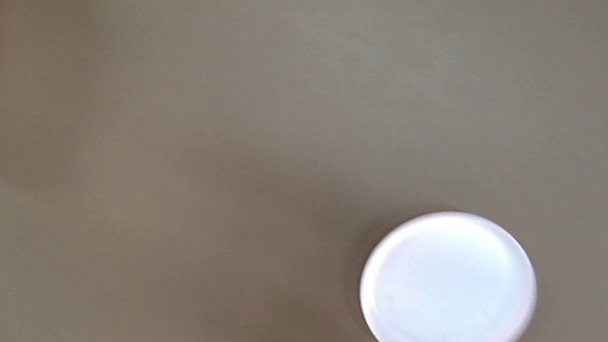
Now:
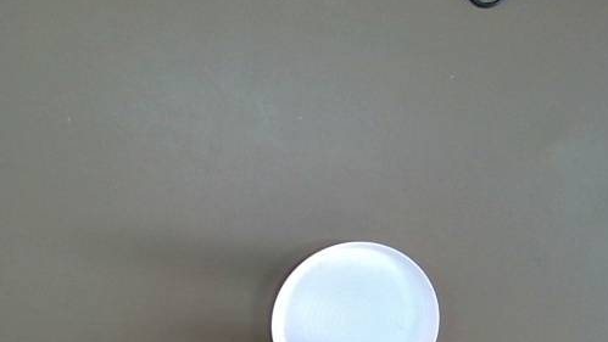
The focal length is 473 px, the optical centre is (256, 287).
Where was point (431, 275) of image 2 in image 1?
[538, 273]
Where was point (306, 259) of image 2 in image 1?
[419, 217]
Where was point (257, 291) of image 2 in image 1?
[363, 232]
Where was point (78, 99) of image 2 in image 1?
out of view
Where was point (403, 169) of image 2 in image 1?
[554, 161]
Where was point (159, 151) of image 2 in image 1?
[320, 68]
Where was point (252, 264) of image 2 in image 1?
[368, 206]
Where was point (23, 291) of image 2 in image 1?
[153, 162]
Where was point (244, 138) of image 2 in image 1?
[407, 80]
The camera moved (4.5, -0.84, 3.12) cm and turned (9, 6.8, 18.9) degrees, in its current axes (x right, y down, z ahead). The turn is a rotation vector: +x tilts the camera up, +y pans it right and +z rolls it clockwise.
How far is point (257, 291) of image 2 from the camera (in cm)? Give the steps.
Same point in image 1: (363, 232)
Lens distortion: small
Corrected for the turn = (363, 232) rotated by (-9, -6.8, -18.9) degrees = (295, 284)
Parallax in x = 295 - 257 = 38 px
Pixels from centre = 295 - 256 = 39 px
Depth = (focal length * move right - pixels from centre * move ahead) / parallax = (473 * 4.5 - 39 * 3.12) / 38 = (2128.5 - 121.68) / 38 = 2006.82 / 38 = 52.8 cm
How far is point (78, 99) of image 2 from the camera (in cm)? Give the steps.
Same point in image 1: out of view, so can't triangulate
Estimated depth ~ 49.1 cm
